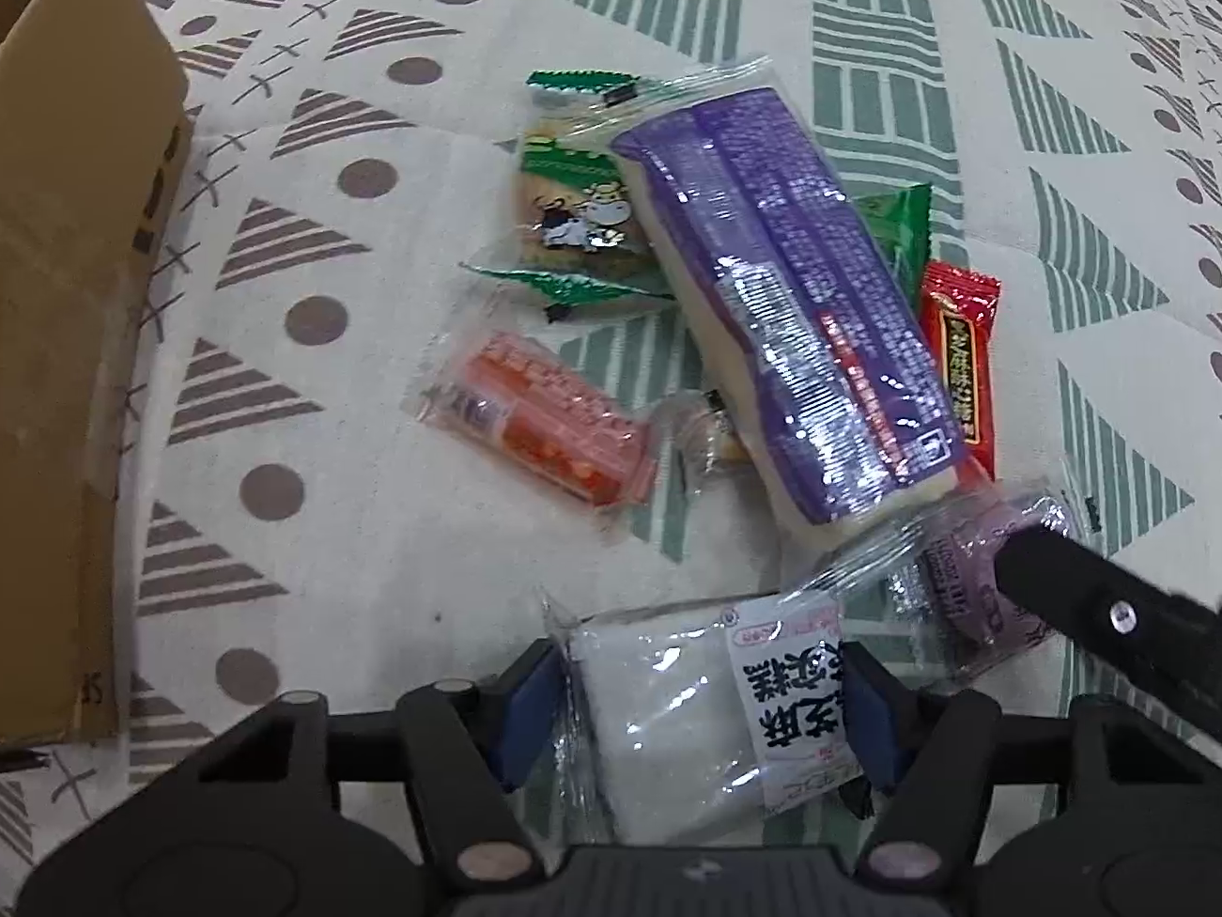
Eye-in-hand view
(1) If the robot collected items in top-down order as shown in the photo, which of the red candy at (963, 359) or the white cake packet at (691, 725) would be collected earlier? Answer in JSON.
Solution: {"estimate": "the red candy"}
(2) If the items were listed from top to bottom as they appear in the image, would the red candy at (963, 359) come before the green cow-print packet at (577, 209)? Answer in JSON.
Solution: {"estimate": "no"}
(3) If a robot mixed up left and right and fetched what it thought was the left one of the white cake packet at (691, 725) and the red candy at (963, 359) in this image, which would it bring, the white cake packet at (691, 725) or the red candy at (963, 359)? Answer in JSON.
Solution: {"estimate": "the red candy"}
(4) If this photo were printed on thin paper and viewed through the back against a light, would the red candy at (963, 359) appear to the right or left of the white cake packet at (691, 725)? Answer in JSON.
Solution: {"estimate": "left"}
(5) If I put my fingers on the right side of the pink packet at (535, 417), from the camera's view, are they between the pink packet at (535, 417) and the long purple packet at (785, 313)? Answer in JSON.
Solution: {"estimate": "yes"}
